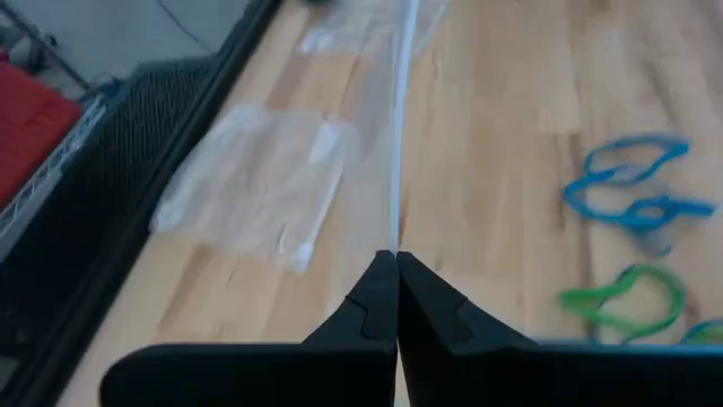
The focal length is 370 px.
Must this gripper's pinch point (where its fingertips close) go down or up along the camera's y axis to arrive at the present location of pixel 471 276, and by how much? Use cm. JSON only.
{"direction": "down", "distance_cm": 2.9}

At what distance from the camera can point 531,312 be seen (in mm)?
235

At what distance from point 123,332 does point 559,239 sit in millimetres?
337

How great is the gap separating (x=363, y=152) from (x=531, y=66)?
186 mm

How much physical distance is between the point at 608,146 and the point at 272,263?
0.931ft

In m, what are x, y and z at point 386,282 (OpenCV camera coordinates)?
(0.005, 0.017, 0.082)

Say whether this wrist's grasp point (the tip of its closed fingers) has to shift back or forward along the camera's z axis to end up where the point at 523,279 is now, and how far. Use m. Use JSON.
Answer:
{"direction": "forward", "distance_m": 0.138}

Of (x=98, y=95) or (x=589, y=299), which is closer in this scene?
(x=589, y=299)

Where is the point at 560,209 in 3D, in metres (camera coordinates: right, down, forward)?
(0.145, 0.002, 0.269)

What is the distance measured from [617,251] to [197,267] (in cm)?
31.6

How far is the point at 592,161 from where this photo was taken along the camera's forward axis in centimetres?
28.6

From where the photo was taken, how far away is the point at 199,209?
1.104 ft

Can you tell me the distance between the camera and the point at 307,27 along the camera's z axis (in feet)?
1.522

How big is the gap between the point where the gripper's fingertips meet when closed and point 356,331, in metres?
0.051

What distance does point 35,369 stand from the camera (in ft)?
0.861

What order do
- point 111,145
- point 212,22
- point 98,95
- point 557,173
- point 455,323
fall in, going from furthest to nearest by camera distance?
point 212,22
point 98,95
point 111,145
point 557,173
point 455,323

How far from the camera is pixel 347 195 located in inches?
12.36

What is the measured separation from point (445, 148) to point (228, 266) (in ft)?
0.683

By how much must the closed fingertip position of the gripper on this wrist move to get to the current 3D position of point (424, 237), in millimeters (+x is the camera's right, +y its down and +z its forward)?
(35, 4, 169)

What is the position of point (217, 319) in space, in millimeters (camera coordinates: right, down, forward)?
(-111, 85, 275)

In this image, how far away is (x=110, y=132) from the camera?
67.8 cm

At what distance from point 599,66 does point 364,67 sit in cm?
22.9

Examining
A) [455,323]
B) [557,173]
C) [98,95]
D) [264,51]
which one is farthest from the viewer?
[98,95]

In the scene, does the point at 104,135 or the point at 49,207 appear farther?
the point at 104,135

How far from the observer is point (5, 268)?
545 mm

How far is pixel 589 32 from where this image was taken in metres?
0.363
